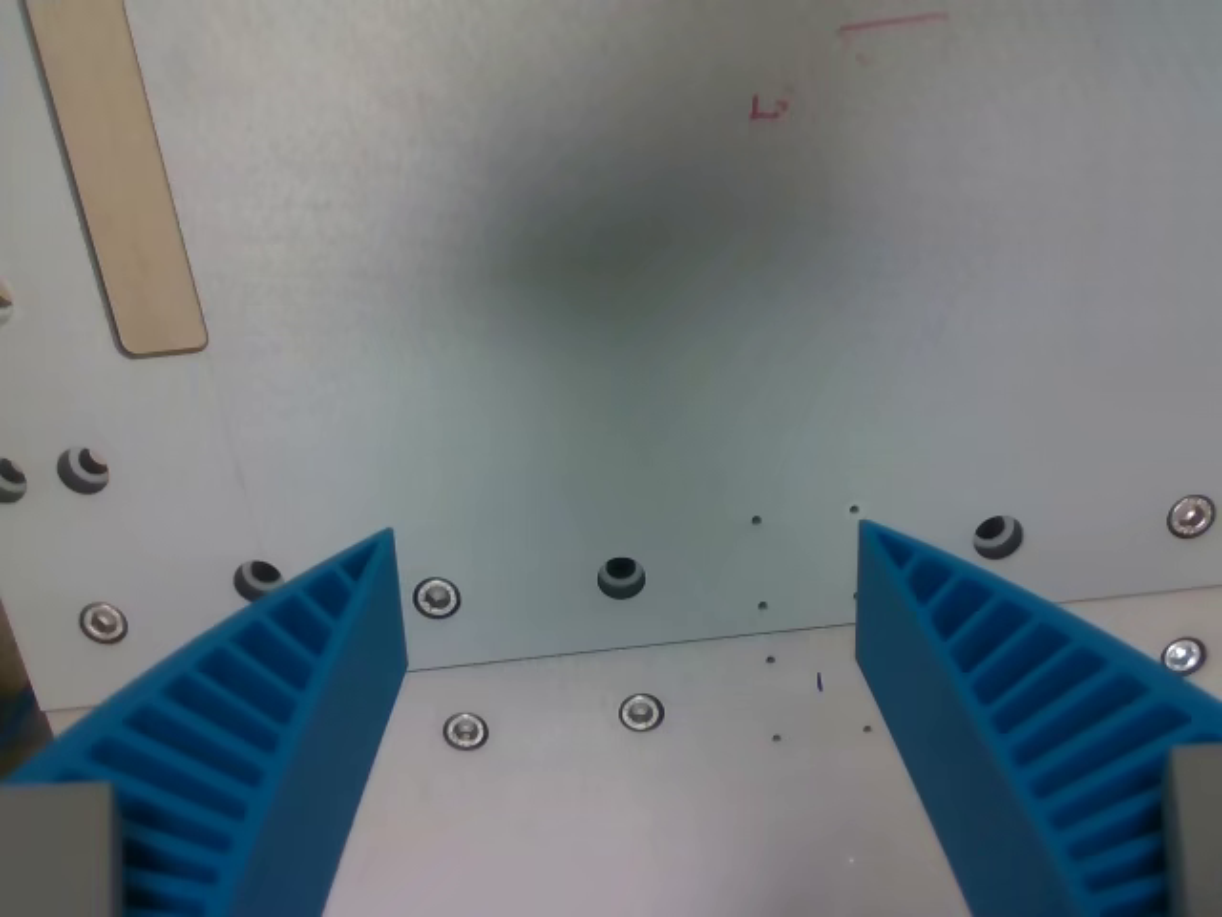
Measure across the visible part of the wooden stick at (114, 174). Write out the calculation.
Physical span ≈ 3.0 cm
Opposite edges: (75, 185), (163, 162)
Span in pixels = sqrt((163 - 75)^2 + (185 - 162)^2) = 91 px
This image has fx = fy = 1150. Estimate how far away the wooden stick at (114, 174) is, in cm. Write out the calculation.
Distance from the camera = focal length * physical span / span in pixels = 1150 * 3.0 / 91 = 37.9 cm
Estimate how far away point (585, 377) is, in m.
0.40
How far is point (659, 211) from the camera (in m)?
0.38
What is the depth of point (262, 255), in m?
0.38
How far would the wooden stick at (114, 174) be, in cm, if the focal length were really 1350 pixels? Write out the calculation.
Distance from the camera = focal length * physical span / span in pixels = 1350 * 3.0 / 91 = 44.5 cm
